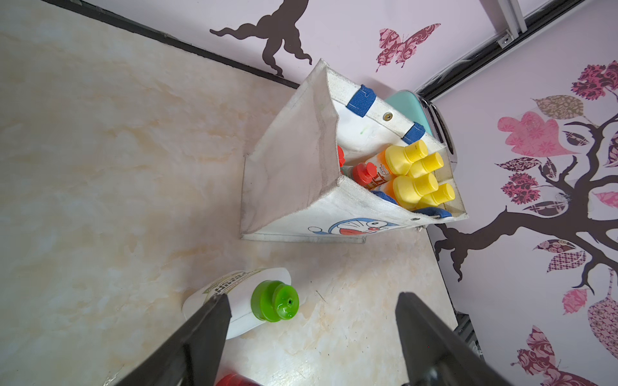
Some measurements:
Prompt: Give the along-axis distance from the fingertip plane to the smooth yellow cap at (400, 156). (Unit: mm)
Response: 279 mm

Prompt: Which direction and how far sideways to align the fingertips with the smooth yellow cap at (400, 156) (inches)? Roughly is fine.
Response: 6 in to the right

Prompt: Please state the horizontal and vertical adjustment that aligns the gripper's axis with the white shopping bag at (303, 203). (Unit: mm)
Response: 8 mm to the left; 39 mm down

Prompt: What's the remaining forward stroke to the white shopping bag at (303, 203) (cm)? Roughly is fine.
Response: 15 cm

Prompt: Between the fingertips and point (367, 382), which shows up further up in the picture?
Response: the fingertips

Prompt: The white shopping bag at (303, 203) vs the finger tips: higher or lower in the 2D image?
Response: higher

